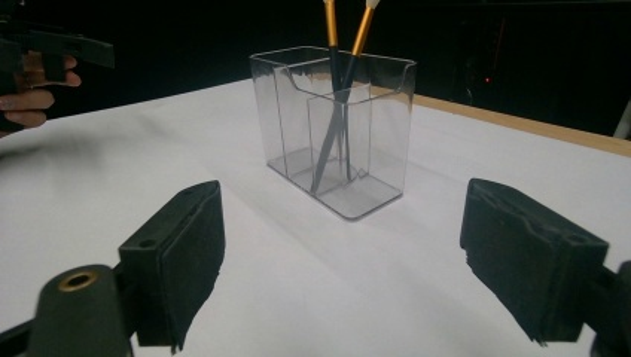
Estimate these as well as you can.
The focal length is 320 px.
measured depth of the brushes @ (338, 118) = 19.6 centimetres
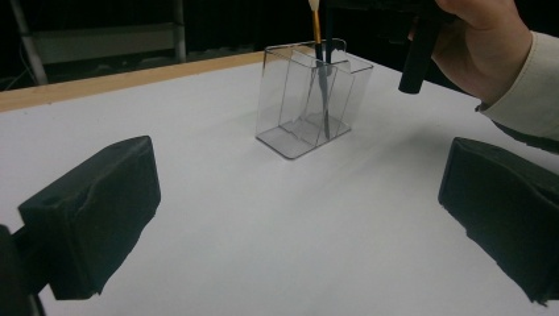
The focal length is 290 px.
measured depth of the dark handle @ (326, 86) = 27.6 centimetres
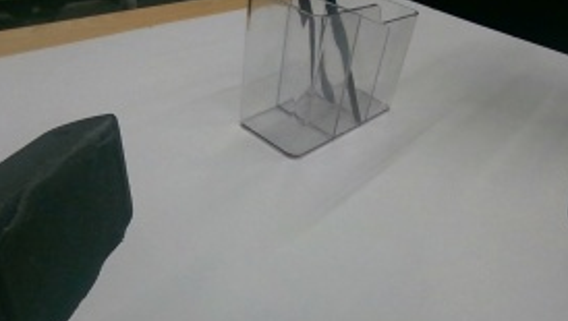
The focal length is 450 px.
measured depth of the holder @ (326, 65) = 27.9 centimetres
